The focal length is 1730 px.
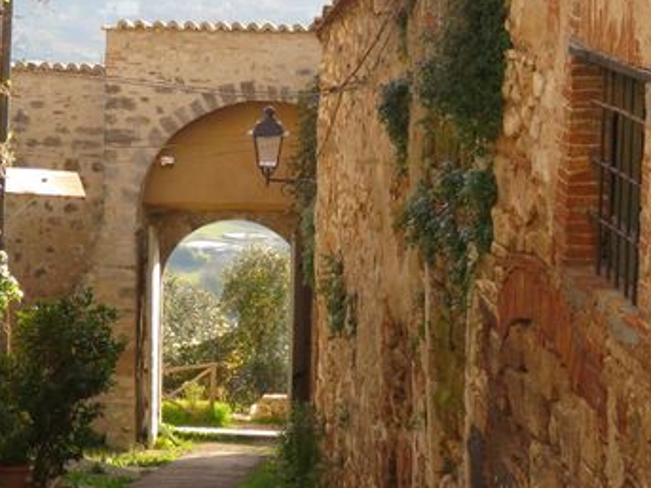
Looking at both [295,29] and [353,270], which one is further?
[295,29]

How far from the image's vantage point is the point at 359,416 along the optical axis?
48.3 ft

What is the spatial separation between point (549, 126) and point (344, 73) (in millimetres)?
7076

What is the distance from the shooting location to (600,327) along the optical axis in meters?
7.96

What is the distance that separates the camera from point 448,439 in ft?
36.1

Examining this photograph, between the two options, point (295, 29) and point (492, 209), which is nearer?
point (492, 209)

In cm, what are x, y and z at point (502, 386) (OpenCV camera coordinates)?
(97, 78, 967)

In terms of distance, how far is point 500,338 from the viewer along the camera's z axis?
9.72 meters

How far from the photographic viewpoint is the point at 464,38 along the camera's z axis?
33.5 ft

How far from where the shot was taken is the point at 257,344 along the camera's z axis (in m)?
37.5

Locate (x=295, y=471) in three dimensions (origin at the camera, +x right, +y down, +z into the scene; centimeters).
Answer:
(-32, 238, 1815)

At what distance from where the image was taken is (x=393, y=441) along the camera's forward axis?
12989 millimetres

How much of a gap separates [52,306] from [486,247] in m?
5.86

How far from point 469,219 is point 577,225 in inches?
74.8

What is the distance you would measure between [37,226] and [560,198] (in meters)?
18.0

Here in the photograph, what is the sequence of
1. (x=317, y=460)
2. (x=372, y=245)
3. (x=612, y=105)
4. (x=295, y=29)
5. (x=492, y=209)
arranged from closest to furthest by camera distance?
(x=612, y=105) < (x=492, y=209) < (x=372, y=245) < (x=317, y=460) < (x=295, y=29)

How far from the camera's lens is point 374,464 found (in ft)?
45.1

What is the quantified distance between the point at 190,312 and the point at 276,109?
1834 cm

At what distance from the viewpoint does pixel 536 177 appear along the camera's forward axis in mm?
9145

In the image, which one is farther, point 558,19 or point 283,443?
point 283,443

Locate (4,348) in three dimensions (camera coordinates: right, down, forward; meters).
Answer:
(-3.19, 1.04, 17.10)

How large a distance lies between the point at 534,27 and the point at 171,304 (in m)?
34.8

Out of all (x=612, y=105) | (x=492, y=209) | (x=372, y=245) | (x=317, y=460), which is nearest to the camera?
(x=612, y=105)
